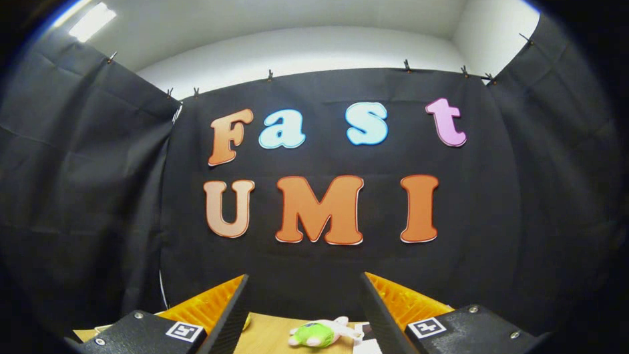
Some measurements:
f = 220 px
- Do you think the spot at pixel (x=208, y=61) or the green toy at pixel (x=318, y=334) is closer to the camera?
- Pretty sure it's the green toy at pixel (x=318, y=334).
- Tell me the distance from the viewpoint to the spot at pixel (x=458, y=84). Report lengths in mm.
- It's roughly 915 millimetres from the lens.
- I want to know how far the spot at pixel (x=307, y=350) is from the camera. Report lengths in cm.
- 45.9 centimetres or so.
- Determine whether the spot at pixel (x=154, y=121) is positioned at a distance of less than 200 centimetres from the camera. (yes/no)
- yes
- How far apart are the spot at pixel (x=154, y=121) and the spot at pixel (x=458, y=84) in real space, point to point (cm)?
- Roughly 185.4 centimetres.
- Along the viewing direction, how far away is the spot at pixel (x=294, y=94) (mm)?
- It's 1114 millimetres away.
